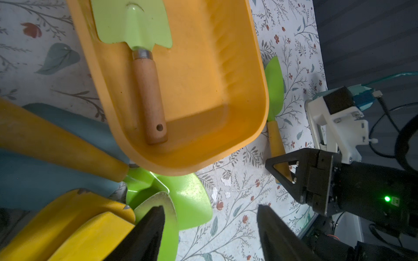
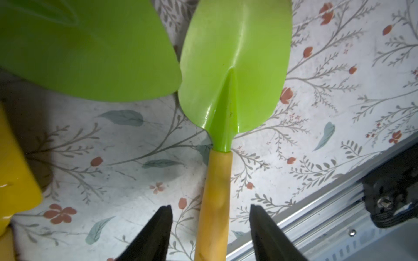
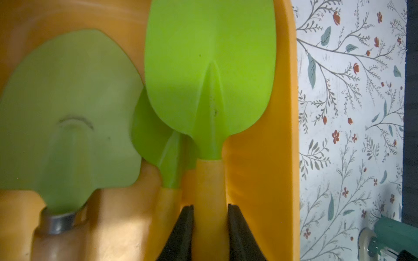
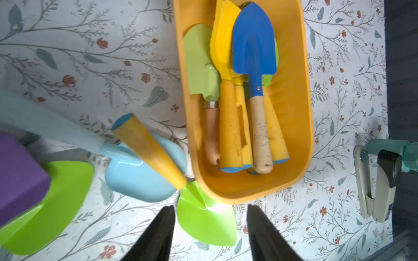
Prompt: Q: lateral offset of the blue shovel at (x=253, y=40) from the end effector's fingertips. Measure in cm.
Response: right: 5.9

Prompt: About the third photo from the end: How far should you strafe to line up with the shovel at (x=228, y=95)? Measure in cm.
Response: right: 1.3

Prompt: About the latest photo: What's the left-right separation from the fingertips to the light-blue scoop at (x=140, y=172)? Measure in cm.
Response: left: 8.2

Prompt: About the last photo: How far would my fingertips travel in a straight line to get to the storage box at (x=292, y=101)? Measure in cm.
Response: 18.4

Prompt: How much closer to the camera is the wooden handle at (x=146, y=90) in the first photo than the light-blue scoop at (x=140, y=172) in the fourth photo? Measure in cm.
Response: 3.3

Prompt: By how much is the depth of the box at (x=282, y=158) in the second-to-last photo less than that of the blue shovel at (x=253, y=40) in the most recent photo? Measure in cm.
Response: 10.9

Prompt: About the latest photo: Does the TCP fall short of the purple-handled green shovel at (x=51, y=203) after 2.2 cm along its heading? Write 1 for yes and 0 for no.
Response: 1

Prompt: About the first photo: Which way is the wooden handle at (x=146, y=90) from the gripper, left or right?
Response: left

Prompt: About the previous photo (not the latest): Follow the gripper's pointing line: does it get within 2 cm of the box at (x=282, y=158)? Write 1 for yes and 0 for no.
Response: 0

